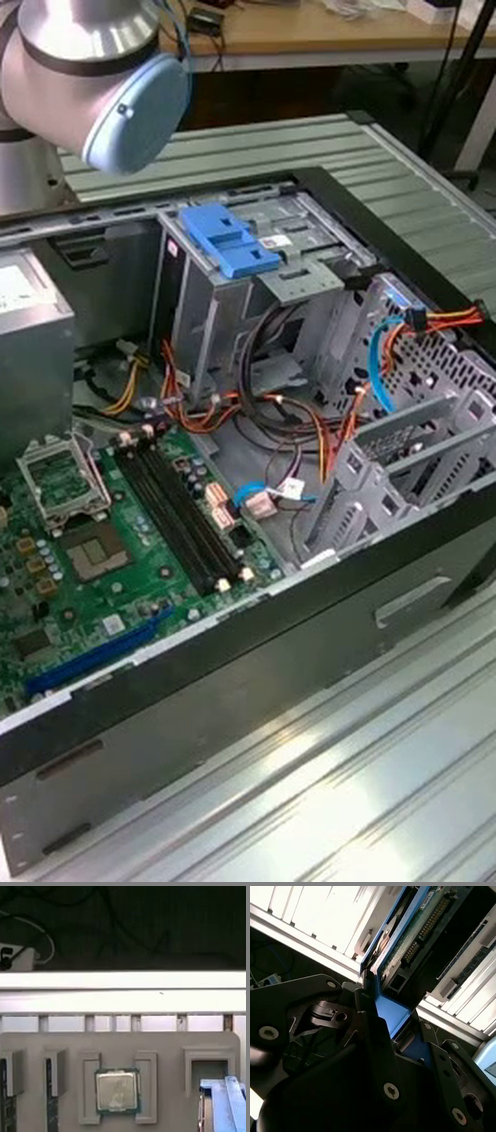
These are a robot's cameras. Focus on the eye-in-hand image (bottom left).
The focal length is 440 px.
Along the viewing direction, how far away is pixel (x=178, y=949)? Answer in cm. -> 121.4cm.
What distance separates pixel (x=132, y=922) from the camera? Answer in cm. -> 123.1cm.
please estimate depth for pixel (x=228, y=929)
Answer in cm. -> 119.3cm.
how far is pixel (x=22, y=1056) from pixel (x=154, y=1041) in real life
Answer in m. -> 0.111m.
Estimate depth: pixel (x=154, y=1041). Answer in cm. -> 37.5cm.
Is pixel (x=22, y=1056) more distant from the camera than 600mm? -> No.
